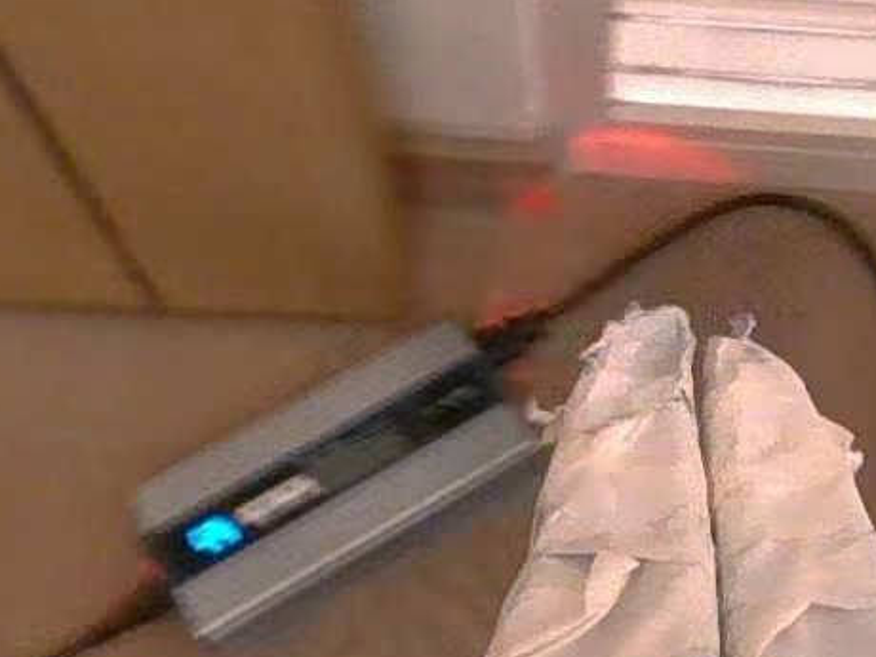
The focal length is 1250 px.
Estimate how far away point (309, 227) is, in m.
0.690
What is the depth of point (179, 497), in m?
0.701
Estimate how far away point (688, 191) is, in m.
0.843
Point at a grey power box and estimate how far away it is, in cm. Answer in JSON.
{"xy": [313, 484], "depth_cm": 70.6}
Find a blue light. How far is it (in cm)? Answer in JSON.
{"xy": [212, 536], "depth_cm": 69.3}
